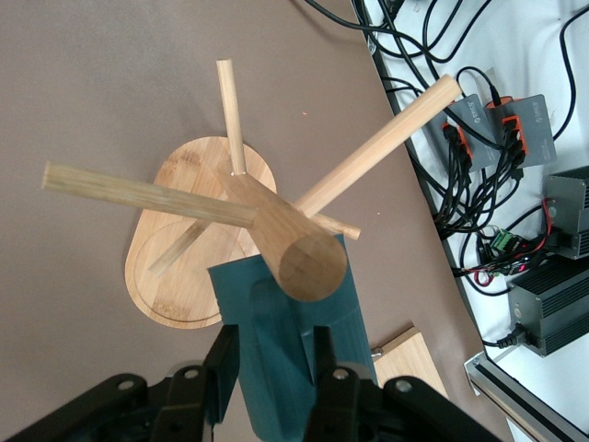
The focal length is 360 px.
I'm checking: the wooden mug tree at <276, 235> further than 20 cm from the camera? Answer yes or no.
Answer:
No.
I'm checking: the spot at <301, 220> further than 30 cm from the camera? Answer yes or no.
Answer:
No.
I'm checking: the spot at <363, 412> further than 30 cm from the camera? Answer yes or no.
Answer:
No.
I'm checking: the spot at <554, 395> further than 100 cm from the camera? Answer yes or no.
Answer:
No.
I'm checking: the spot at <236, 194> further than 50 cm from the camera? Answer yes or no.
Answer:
No.
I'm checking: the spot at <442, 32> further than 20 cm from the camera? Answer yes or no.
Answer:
Yes.
